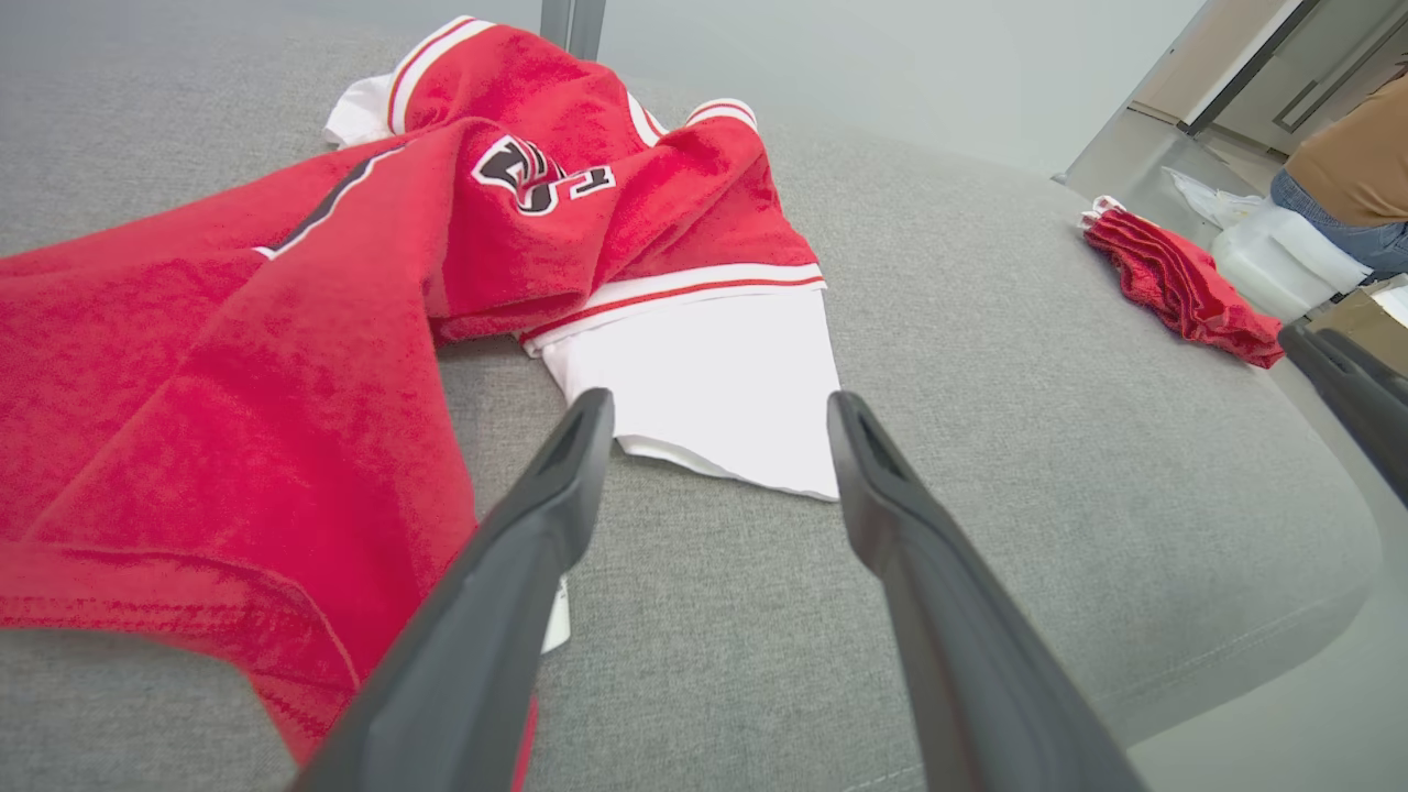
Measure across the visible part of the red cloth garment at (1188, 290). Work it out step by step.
True size: about 19.2 cm
Edges: (1087, 218), (1281, 356)
Apparent size = sqrt((1281 - 1087)^2 + (356 - 218)^2) = 238 px
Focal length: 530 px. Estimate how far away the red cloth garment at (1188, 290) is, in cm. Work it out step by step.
Depth = focal length * true size / apparent size = 530 * 19.2 / 238 = 42.8 cm
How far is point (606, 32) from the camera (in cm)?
69.2
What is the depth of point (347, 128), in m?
0.26
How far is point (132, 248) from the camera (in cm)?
17.1
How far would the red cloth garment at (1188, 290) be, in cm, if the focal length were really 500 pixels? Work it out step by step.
Depth = focal length * true size / apparent size = 500 * 19.2 / 238 = 40.3 cm
